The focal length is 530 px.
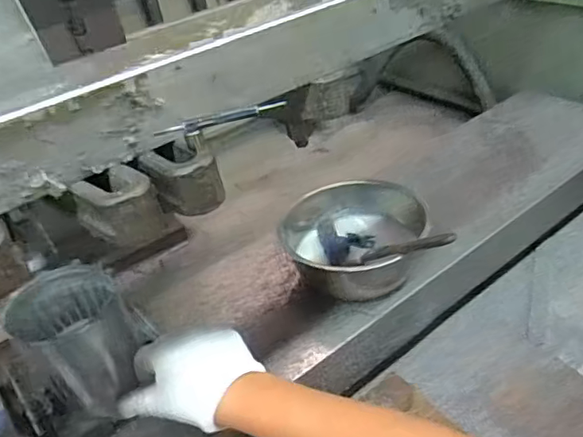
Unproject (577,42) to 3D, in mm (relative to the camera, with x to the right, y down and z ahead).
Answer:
(602, -369, 1104)

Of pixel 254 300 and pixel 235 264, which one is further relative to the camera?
pixel 235 264

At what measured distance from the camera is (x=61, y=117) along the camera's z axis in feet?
0.872

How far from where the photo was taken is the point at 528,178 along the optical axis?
31.92 inches

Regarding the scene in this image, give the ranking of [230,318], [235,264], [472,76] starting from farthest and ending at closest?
[472,76], [235,264], [230,318]

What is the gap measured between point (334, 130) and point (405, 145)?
17.9 centimetres

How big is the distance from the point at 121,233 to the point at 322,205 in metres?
0.510

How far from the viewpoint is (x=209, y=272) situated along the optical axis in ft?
2.502

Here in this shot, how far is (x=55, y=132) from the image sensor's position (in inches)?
10.48

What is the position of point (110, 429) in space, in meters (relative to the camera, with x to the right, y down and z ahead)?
(-0.169, 0.200, 0.500)

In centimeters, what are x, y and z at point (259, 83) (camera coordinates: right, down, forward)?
(-1.7, -7.8, 32.2)

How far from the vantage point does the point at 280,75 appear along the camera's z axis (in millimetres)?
327

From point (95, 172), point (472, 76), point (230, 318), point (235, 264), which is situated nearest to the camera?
point (95, 172)

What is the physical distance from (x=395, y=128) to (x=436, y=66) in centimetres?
16.7

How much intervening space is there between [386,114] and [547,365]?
84.6cm

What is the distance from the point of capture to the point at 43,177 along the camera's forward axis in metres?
0.268

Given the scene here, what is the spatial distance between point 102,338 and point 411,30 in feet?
1.156

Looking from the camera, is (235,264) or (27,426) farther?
(235,264)

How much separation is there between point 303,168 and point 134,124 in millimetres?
923

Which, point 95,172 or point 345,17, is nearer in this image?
point 95,172

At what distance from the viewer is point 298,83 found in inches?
13.22

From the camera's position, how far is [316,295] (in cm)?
65.6

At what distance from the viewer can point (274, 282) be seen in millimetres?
717
